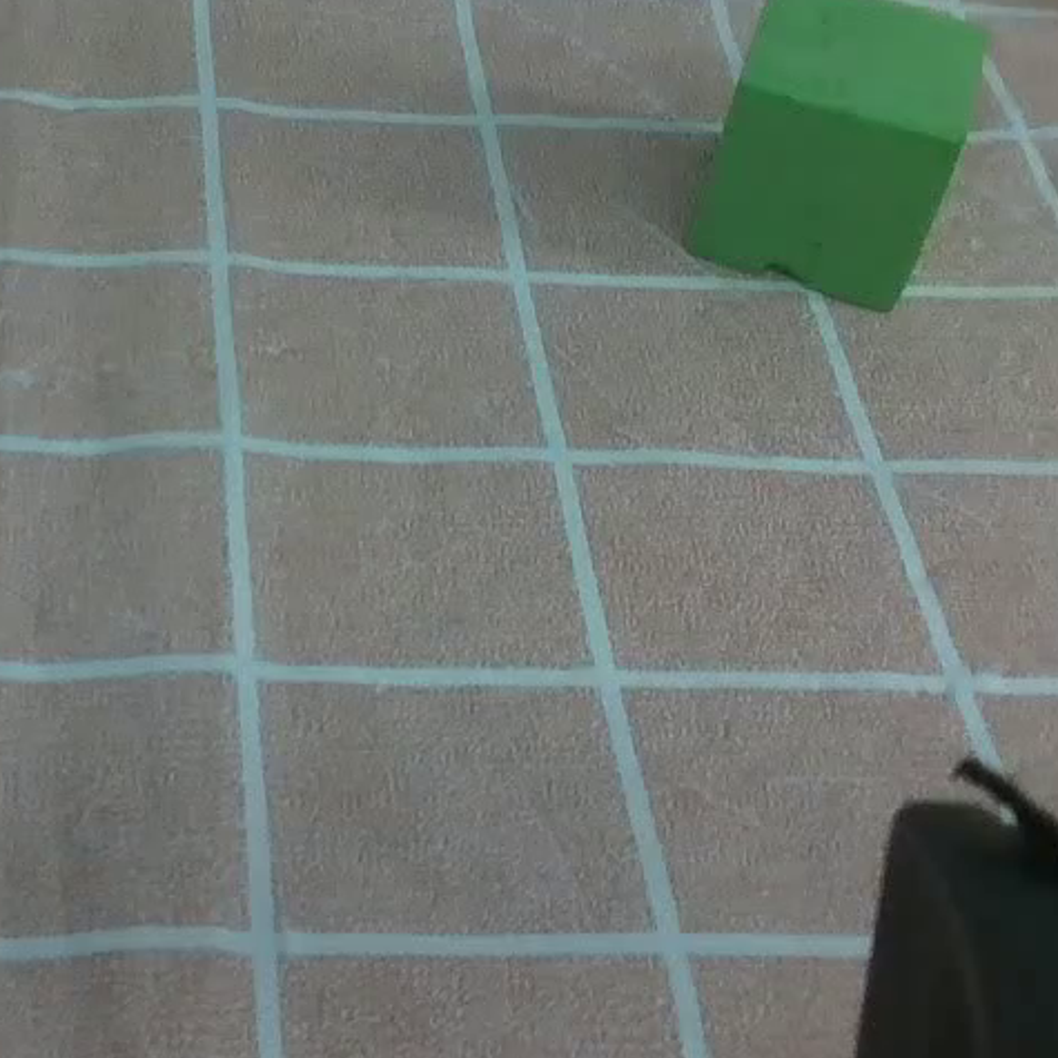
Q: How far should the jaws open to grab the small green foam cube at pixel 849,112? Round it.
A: 3 centimetres.
